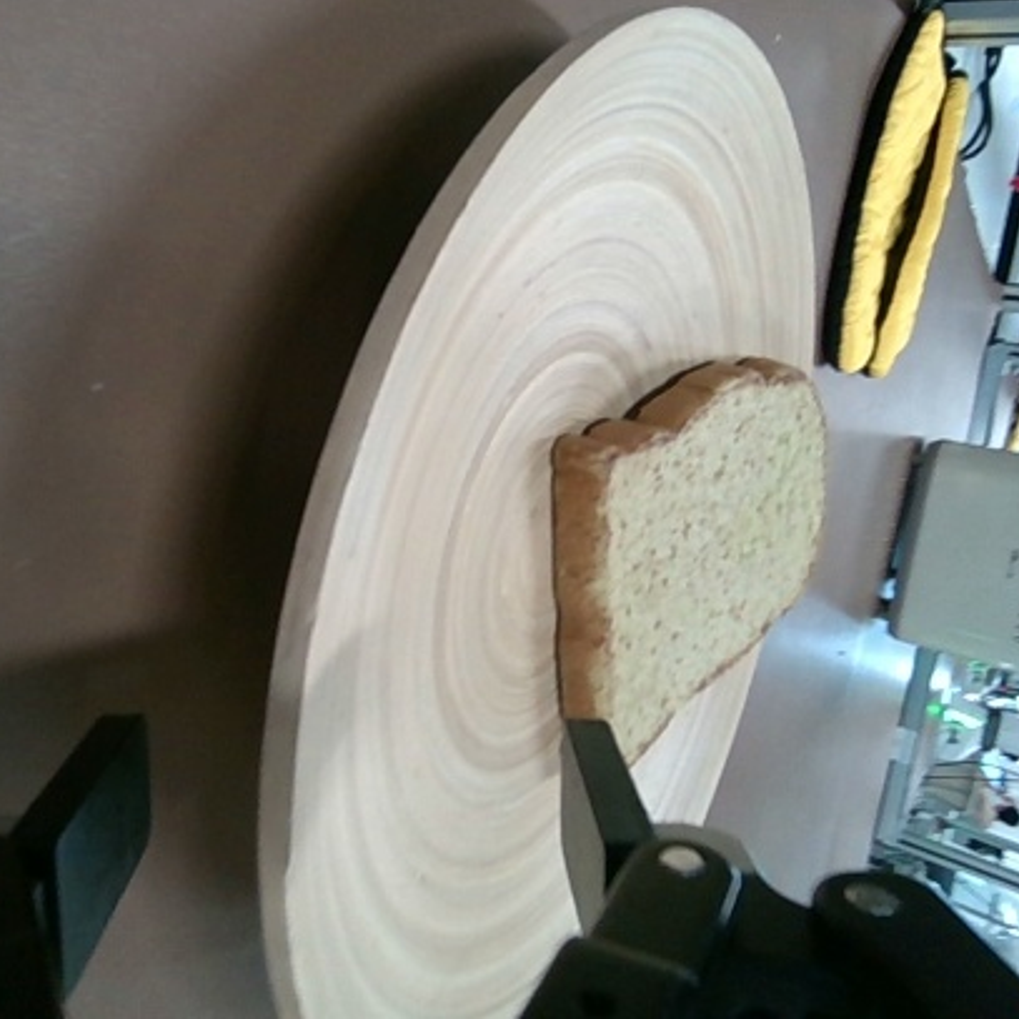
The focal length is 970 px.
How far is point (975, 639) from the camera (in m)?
1.106
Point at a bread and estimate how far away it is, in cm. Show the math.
Pixel: (687, 499)
Edge pixels: (689, 374), (689, 697)
Span in the image = 697 - 374 = 323 px
True span ≈ 11.6 cm
Distance from the camera = focal length × true span / span in the image = 970 × 11.6 / 323 = 34.8 cm
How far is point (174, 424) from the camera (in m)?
0.179
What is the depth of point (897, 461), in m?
1.038
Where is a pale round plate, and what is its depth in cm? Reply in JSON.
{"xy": [614, 241], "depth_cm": 27.1}
